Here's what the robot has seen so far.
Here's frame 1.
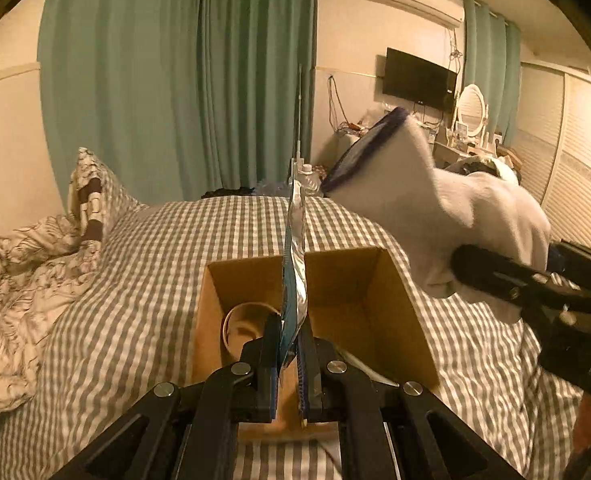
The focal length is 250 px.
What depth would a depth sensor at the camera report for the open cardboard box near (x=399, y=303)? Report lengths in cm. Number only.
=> 25.3
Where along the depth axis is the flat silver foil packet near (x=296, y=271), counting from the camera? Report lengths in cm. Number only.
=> 9.7
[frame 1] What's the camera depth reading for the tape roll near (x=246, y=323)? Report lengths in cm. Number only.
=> 31.4
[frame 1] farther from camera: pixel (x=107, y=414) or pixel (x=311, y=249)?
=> pixel (x=311, y=249)
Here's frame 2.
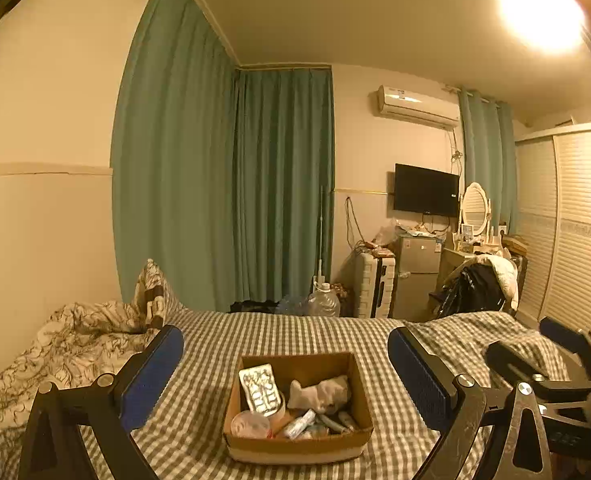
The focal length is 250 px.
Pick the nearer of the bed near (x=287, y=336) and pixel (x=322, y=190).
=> bed near (x=287, y=336)
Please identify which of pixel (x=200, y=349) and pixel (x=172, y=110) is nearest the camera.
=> pixel (x=200, y=349)
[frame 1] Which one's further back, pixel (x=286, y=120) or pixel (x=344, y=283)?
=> pixel (x=286, y=120)
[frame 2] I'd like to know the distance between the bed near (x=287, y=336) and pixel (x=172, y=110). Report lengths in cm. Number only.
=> 119.9
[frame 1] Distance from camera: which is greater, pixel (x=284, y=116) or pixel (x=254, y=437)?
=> pixel (x=284, y=116)
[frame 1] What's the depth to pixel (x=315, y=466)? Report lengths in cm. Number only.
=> 18.3
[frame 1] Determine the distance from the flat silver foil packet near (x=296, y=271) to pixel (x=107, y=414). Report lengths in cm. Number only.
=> 27.9
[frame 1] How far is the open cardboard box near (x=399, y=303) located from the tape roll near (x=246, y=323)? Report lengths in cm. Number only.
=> 19.7
